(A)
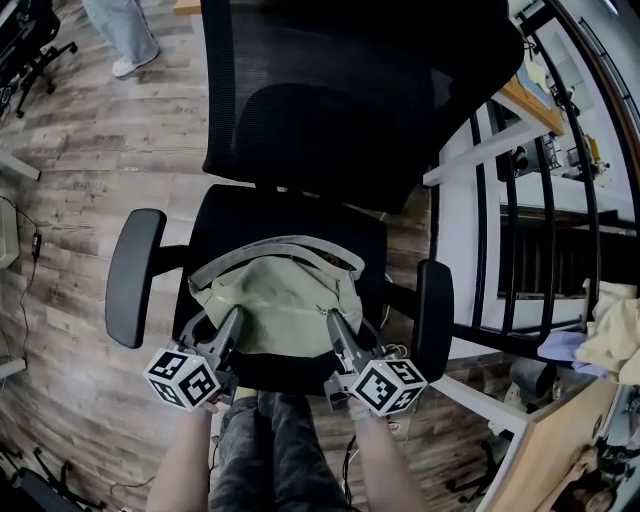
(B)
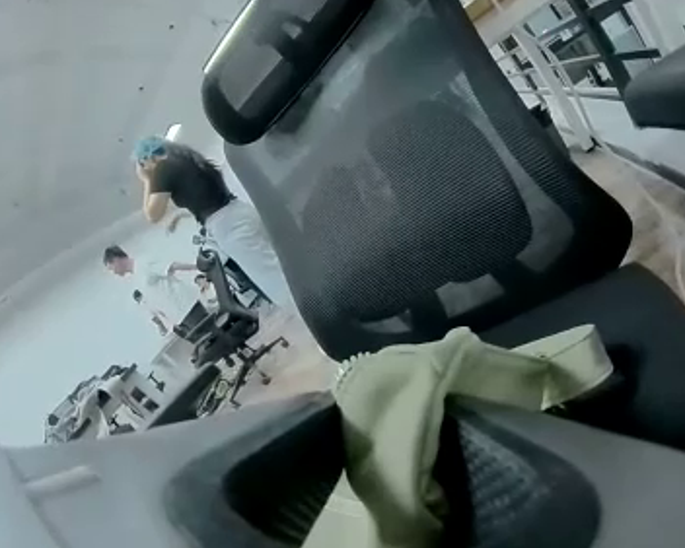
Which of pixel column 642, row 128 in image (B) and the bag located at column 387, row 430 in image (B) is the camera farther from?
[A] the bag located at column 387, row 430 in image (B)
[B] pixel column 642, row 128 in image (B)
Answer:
B
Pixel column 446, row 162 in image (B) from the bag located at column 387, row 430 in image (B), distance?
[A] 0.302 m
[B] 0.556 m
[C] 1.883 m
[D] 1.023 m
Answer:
A
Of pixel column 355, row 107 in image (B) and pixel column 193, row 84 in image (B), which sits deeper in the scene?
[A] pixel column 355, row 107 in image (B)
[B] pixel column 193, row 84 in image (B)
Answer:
B
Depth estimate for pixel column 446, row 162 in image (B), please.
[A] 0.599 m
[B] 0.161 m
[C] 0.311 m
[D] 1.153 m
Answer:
C
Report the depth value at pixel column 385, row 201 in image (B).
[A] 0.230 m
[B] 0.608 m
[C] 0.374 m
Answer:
C
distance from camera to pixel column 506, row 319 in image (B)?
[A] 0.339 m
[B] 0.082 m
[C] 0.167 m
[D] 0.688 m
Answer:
A
